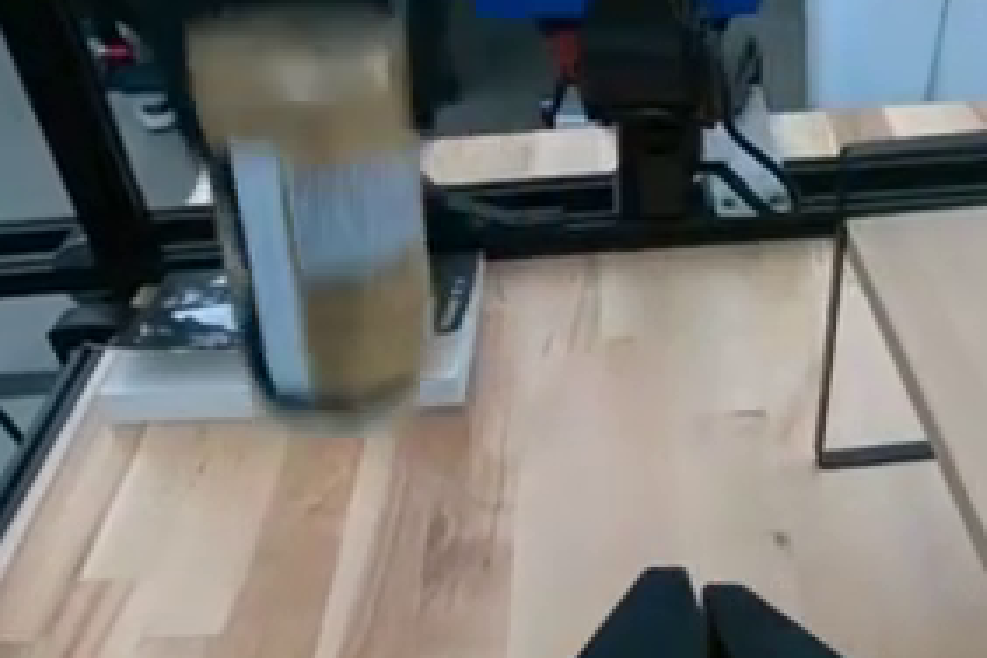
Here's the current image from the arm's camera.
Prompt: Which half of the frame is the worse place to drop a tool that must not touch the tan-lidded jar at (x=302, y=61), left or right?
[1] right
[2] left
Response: 2

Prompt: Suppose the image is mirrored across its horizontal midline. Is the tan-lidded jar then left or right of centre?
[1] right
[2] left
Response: 2

